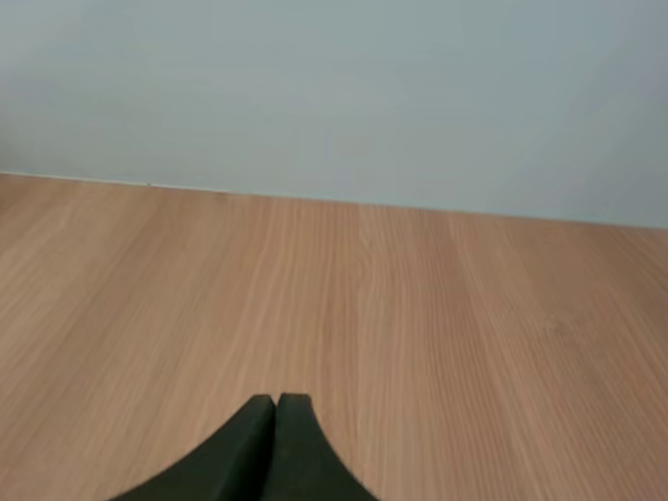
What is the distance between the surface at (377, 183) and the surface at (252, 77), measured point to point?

About 145 mm, straight-line.

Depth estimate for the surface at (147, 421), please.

The camera is 261 mm from the surface at (147, 421).

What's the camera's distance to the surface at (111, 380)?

I'd estimate 284 mm.

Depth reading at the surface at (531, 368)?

Roughly 317 mm.

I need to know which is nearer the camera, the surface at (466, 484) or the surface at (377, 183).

The surface at (466, 484) sits closer.

